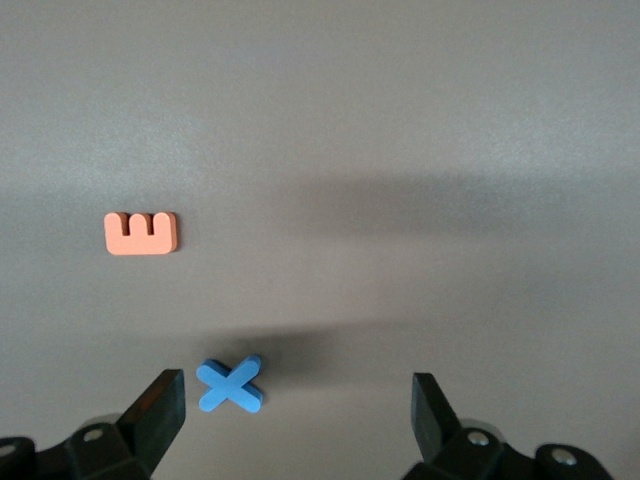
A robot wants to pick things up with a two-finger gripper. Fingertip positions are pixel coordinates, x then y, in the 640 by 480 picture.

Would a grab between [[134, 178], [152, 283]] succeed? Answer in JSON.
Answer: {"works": true}

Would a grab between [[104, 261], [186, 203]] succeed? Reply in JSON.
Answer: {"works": true}

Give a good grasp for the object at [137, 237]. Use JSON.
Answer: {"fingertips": [[142, 190], [147, 273]]}

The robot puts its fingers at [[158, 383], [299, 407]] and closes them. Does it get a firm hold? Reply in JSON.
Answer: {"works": true}

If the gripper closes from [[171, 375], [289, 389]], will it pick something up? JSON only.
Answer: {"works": true}

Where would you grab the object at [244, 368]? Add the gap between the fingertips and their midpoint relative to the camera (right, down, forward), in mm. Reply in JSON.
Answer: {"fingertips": [[180, 380], [281, 380]], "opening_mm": 53, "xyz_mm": [-49, 72, 204]}

